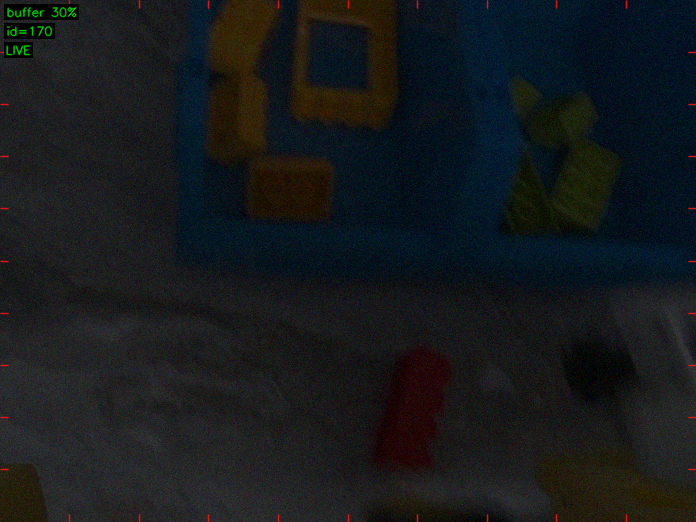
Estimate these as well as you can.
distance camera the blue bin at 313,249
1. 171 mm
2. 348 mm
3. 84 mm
2

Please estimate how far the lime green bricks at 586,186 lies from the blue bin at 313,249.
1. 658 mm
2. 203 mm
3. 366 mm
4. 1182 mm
2

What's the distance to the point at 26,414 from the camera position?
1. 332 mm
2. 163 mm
1

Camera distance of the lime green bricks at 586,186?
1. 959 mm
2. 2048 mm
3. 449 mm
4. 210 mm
3

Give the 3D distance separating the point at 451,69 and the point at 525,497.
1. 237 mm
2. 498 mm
1

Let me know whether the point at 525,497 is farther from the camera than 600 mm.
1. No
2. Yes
1

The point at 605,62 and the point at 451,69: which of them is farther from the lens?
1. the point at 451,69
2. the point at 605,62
2

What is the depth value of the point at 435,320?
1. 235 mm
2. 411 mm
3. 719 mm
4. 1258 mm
2

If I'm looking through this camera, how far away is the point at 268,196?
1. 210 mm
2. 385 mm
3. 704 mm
2

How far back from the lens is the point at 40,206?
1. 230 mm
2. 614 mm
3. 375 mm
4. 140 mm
3

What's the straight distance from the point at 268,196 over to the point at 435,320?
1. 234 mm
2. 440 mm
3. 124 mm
3

